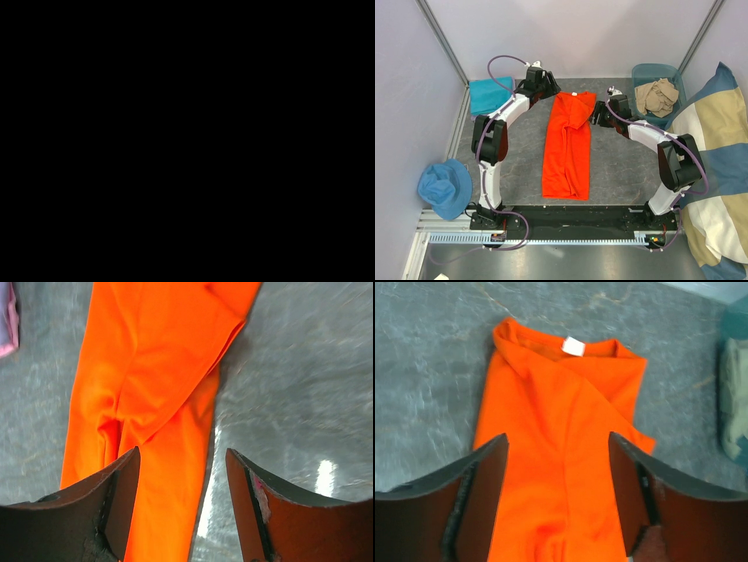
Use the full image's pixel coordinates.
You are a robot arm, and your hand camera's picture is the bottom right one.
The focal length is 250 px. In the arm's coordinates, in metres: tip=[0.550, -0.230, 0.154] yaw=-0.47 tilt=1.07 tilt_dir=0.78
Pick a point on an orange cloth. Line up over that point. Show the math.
Orange cloth: at (556, 445)
Where the gripper would land: (496, 437)
Gap right in the picture: about 0.061 m
Gap up in the picture: about -0.010 m
Picture right, in the arm's axes = (cos(yaw), sin(yaw)) = (cos(-0.47), sin(-0.47)) = (0.892, -0.453)
Picture up, in the arm's axes = (-sin(yaw), cos(yaw)) = (0.453, 0.892)
Move = gap right * picture right + gap up * picture up = 0.061 * (0.892, -0.453) + (-0.010) * (0.453, 0.892) = (0.050, -0.037) m
New position = tip + move = (0.550, -0.230) + (0.050, -0.037) = (0.600, -0.267) m
Distance to move = sqrt(0.050^2 + (-0.037)^2) = 0.062 m
Lined up before the move (within 0.02 m)? 0.062 >= 0.02, so no
